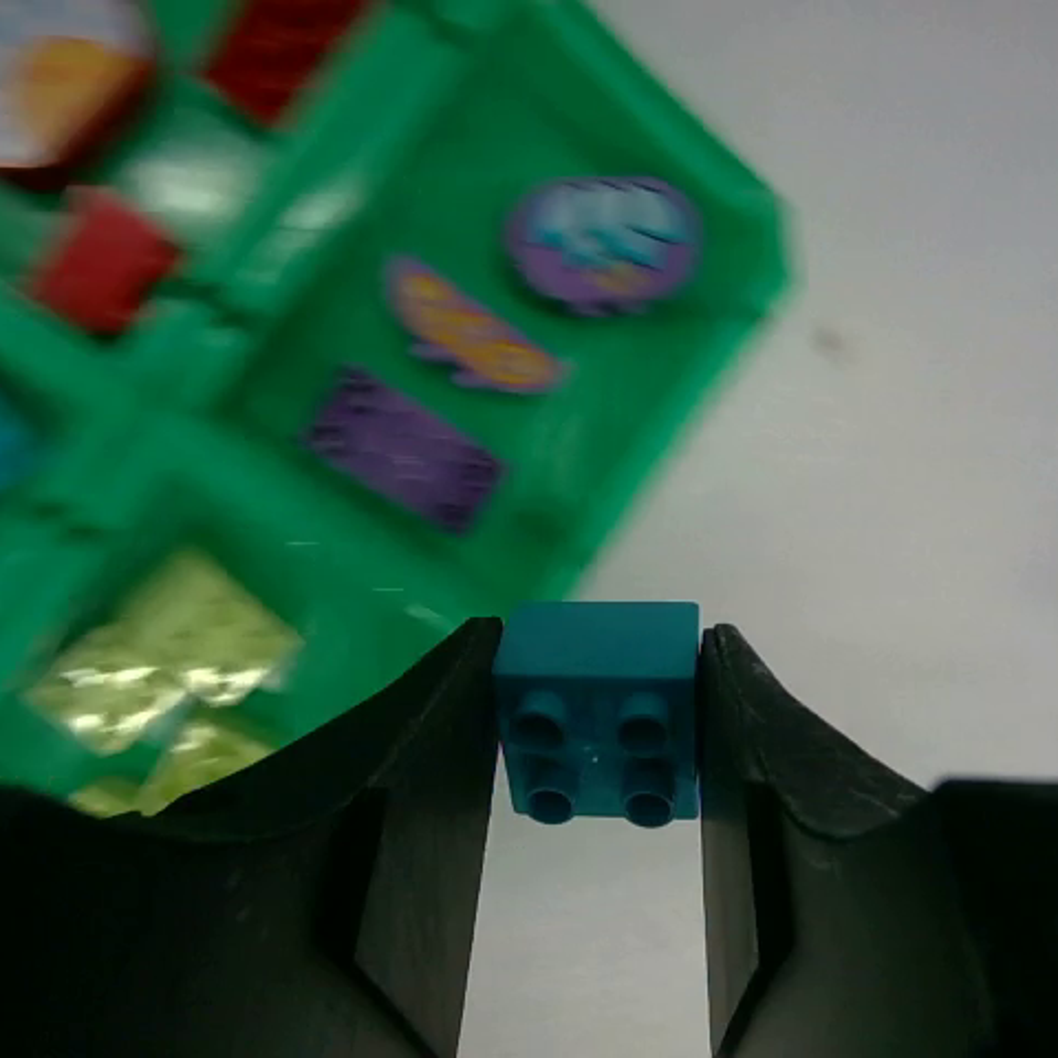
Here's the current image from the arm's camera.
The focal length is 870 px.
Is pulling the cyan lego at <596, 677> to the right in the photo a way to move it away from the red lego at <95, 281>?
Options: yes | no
yes
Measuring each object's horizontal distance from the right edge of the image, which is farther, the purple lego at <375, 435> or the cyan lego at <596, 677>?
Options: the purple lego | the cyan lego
the purple lego
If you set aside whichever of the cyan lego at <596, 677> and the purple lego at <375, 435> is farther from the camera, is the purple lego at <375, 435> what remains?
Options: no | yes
no
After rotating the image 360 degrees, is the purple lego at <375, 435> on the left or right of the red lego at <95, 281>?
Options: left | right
right
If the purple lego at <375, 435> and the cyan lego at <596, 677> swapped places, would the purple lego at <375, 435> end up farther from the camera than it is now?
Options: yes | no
no
